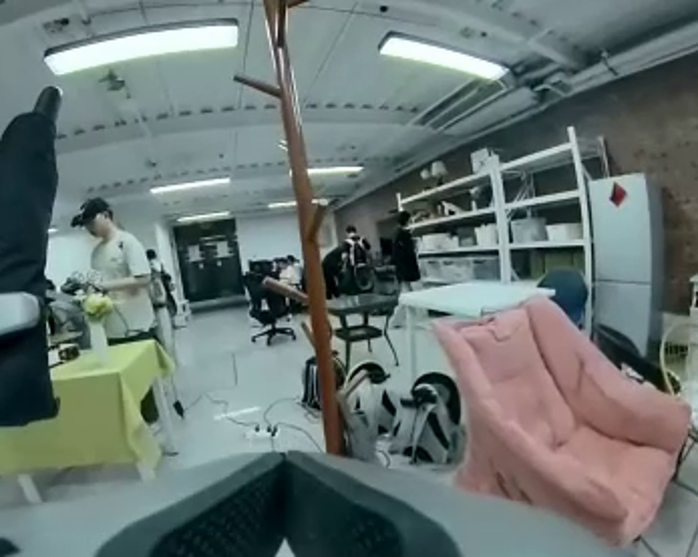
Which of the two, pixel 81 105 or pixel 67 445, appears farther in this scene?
pixel 81 105

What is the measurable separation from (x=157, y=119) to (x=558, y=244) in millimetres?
4112

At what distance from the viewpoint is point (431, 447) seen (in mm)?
1374

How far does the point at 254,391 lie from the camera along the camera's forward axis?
232.2 centimetres

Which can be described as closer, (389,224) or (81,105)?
(81,105)

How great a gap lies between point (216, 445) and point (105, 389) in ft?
2.94

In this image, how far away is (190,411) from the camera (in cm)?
195.4

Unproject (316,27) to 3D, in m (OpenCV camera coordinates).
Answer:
(-0.161, -1.882, 1.922)

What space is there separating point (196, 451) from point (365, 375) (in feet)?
3.67

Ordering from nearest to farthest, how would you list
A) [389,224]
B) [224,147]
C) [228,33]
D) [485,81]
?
[228,33], [485,81], [224,147], [389,224]

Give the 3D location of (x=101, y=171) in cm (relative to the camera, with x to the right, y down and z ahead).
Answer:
(-333.9, -157.7, 322.7)

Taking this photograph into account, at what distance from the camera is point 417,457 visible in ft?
4.57

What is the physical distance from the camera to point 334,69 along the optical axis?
254.2 centimetres

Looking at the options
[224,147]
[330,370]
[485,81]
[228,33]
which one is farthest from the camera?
[224,147]

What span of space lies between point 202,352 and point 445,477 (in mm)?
3187

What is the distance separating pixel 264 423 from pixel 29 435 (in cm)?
137.5

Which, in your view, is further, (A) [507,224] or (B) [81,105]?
(A) [507,224]

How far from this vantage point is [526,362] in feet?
3.23

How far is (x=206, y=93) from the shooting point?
7.948 feet

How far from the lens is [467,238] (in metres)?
3.68

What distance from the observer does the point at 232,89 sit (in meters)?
2.48

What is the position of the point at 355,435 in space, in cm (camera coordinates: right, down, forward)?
(1.9, 30.1, 54.3)

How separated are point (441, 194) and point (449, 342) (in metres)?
3.59
